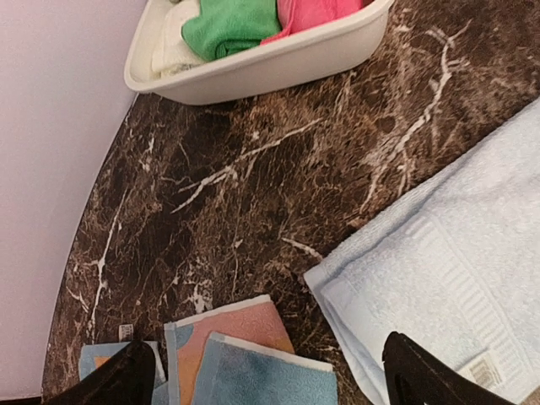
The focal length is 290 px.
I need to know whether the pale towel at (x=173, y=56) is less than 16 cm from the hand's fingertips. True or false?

false

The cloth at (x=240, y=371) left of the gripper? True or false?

true

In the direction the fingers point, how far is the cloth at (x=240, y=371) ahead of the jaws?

Approx. 0.06 m.

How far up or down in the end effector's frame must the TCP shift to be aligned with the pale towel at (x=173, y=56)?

Up by 0.12 m.

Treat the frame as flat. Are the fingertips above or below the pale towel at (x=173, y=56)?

Below.

